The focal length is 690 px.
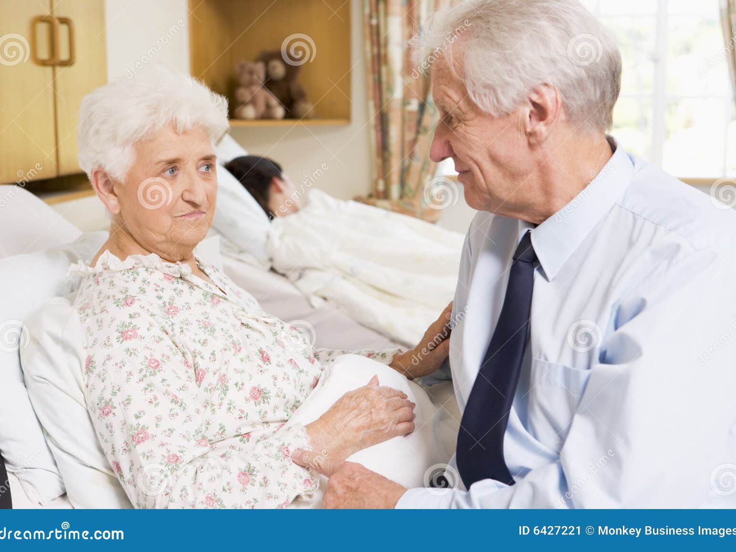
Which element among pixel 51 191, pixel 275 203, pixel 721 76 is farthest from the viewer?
pixel 721 76

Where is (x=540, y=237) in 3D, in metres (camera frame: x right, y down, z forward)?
(0.27, -0.06, 1.08)

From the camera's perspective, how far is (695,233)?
0.93 metres

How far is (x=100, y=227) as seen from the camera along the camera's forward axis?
257cm

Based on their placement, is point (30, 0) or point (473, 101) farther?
point (30, 0)

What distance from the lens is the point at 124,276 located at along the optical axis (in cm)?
119

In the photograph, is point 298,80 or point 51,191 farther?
point 298,80

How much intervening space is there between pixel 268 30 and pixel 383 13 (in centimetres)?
73

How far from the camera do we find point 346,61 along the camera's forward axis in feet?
14.3

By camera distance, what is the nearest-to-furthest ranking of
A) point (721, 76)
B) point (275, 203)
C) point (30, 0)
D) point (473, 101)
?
1. point (473, 101)
2. point (30, 0)
3. point (275, 203)
4. point (721, 76)

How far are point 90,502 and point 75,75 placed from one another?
169 cm

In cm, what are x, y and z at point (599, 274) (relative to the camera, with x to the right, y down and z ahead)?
(34, 0, 101)

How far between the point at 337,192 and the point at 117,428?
379cm

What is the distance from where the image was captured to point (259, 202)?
2.98m

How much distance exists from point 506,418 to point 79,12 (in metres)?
2.09

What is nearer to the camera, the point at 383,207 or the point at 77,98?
the point at 77,98

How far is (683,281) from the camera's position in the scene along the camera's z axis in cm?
90

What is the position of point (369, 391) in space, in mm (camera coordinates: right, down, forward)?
(3, 212, 1265)

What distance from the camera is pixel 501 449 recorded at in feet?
3.43

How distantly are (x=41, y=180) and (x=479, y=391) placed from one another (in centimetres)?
198

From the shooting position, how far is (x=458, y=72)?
1.06 m

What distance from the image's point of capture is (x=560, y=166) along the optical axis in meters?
1.05

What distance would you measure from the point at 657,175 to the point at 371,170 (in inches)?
141
